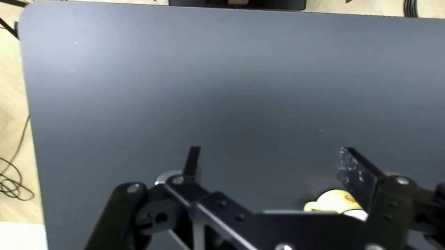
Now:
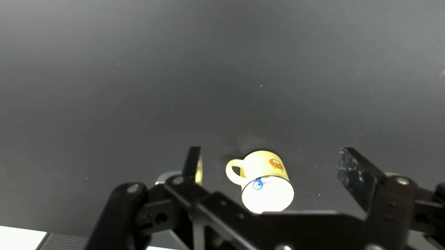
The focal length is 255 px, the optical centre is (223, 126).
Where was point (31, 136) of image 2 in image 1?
hidden
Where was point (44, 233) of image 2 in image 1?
out of view
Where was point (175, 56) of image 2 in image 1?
[247, 118]
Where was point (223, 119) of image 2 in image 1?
[293, 165]
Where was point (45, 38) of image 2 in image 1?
[145, 122]
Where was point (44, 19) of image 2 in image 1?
[145, 109]
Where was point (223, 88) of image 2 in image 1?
[289, 138]
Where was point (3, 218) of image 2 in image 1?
out of view
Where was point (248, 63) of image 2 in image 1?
[308, 113]
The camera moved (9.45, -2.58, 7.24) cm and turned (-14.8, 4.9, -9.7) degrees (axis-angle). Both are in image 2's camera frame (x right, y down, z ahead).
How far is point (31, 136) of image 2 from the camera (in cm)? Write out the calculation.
Match in image 1: hidden, so can't triangulate
Depth ≈ 48.8 cm
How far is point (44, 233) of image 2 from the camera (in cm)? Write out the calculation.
Match in image 1: out of view, so can't triangulate
Depth ≈ 63.3 cm
